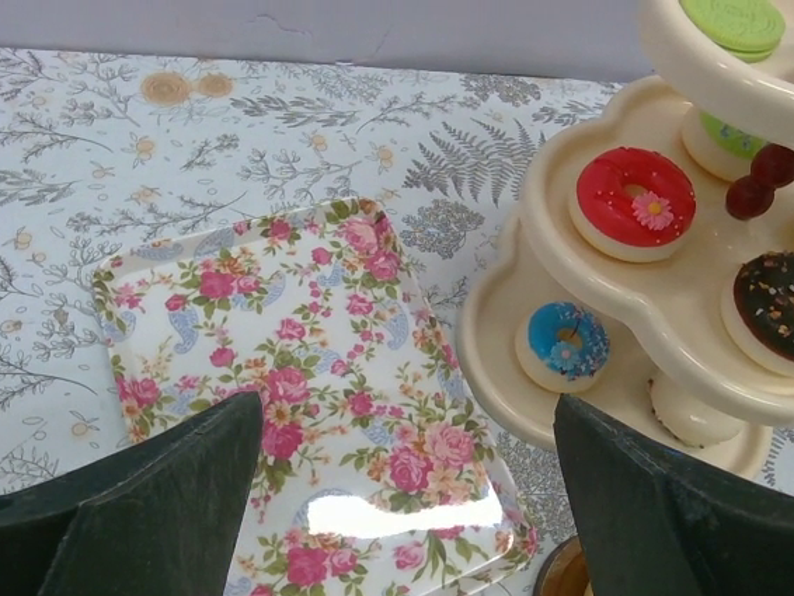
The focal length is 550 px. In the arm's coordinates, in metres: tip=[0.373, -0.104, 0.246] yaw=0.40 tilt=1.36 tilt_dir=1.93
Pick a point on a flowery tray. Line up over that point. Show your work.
Flowery tray: pixel (383, 515)
Where the gripper would land: (345, 530)
Error right in the picture ~ 0.024 m
Error up in the picture ~ 0.010 m
Picture right, in the arm's axes = (cos(yaw), sin(yaw)) = (cos(0.40), sin(0.40)) = (0.921, 0.389)
Picture up, in the arm's axes = (-sin(yaw), cos(yaw)) = (-0.389, 0.921)
Move = error right * picture right + error up * picture up = 0.024 * (0.921, 0.389) + 0.010 * (-0.389, 0.921) = (0.018, 0.019) m
Target = tip + move = (0.373, -0.104) + (0.018, 0.019) = (0.391, -0.085) m
Distance to move = sqrt(0.018**2 + 0.019**2) = 0.026 m
Lined up before moving (within 0.02 m)? 0.026 >= 0.02, so no
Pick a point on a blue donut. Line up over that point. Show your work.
Blue donut: pixel (575, 363)
Where the gripper would land: (345, 530)
Error right in the picture ~ 0.149 m
Error up in the picture ~ 0.109 m
Picture right, in the arm's axes = (cos(yaw), sin(yaw)) = (cos(0.40), sin(0.40)) = (0.921, 0.389)
Picture up, in the arm's axes = (-sin(yaw), cos(yaw)) = (-0.389, 0.921)
Move = error right * picture right + error up * picture up = 0.149 * (0.921, 0.389) + 0.109 * (-0.389, 0.921) = (0.095, 0.158) m
Target = tip + move = (0.373, -0.104) + (0.095, 0.158) = (0.468, 0.054) m
Distance to move = sqrt(0.095**2 + 0.158**2) = 0.184 m
Lined up before moving (within 0.02 m)? 0.184 >= 0.02, so no
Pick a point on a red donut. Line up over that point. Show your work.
Red donut: pixel (654, 218)
Where the gripper would land: (345, 530)
Error right in the picture ~ 0.136 m
Error up in the picture ~ 0.131 m
Picture right, in the arm's axes = (cos(yaw), sin(yaw)) = (cos(0.40), sin(0.40)) = (0.921, 0.389)
Picture up, in the arm's axes = (-sin(yaw), cos(yaw)) = (-0.389, 0.921)
Move = error right * picture right + error up * picture up = 0.136 * (0.921, 0.389) + 0.131 * (-0.389, 0.921) = (0.074, 0.174) m
Target = tip + move = (0.373, -0.104) + (0.074, 0.174) = (0.447, 0.070) m
Distance to move = sqrt(0.074**2 + 0.174**2) = 0.189 m
Lined up before moving (within 0.02 m)? 0.189 >= 0.02, so no
